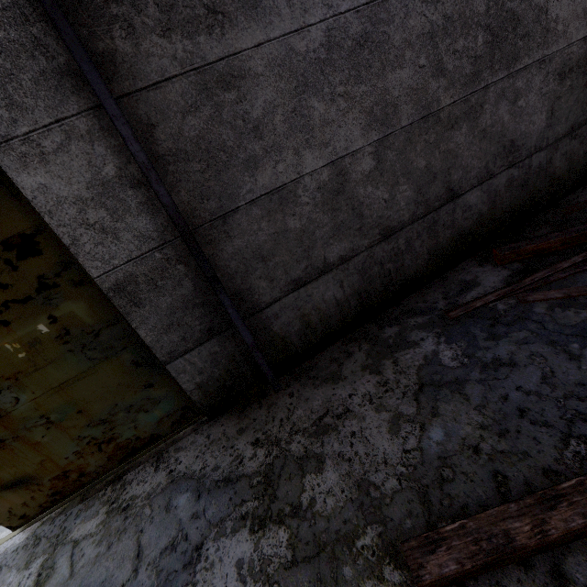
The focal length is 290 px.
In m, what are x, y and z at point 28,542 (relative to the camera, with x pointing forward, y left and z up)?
(3.73, 3.36, -3.17)

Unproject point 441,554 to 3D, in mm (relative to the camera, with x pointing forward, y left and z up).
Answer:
(2082, -1051, -1851)

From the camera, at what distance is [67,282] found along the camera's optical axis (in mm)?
3225

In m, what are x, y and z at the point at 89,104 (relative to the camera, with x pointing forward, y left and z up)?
(2.65, 1.84, 1.71)

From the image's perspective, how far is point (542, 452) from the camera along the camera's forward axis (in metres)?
2.53

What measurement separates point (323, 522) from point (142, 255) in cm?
322

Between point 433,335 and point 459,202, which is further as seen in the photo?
point 459,202

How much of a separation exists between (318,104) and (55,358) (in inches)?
167

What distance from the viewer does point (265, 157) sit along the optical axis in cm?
336

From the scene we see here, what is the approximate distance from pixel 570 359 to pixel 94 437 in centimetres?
579

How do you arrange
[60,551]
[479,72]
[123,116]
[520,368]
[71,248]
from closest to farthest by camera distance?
[123,116]
[71,248]
[520,368]
[60,551]
[479,72]

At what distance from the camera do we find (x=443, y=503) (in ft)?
8.20

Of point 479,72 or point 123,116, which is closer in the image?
point 123,116

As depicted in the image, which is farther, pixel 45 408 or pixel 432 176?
pixel 432 176

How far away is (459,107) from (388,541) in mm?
5183

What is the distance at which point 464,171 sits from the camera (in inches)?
178

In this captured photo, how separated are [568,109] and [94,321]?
789cm

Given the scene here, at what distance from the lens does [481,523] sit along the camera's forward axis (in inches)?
84.2

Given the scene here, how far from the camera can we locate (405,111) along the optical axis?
3.83 meters

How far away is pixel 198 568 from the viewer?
2.78 m

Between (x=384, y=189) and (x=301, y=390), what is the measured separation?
3.05 meters

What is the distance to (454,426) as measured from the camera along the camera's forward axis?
2.97m

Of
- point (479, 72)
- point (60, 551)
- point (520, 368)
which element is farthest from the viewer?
point (479, 72)
